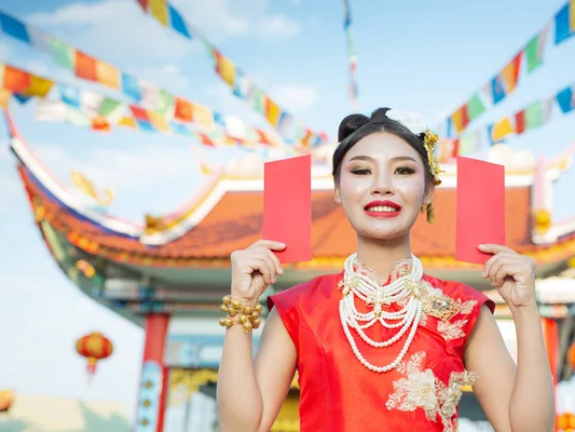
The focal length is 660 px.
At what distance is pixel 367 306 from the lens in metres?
1.87

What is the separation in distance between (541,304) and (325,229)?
2.21 metres

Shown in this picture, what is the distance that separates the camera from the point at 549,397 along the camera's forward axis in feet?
5.48

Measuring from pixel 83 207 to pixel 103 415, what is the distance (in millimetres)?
14331

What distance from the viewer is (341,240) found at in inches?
261

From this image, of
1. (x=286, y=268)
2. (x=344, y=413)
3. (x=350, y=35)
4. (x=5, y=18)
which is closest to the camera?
(x=344, y=413)

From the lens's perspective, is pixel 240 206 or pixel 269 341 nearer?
pixel 269 341

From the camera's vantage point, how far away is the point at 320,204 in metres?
6.85

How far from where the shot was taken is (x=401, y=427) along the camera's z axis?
1.68 m

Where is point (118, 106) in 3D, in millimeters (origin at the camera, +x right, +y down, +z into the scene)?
(-1359, -878, 5323)

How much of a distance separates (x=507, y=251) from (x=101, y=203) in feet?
19.6

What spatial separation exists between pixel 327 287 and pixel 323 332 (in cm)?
16

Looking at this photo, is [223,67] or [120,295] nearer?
[223,67]

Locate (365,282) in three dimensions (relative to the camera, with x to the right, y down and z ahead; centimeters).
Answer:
(22, 19, 191)

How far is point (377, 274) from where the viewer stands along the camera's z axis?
194 centimetres

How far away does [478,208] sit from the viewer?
1831mm

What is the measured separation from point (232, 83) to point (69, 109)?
5.00ft

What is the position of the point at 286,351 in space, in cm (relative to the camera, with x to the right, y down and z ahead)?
(0, 39, 189)

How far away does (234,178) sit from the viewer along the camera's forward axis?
23.6 feet

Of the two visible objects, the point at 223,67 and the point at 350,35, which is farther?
the point at 350,35

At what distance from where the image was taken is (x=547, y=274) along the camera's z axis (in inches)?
253

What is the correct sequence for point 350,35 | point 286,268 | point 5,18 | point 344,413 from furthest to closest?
point 350,35
point 286,268
point 5,18
point 344,413

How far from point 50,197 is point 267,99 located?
285cm
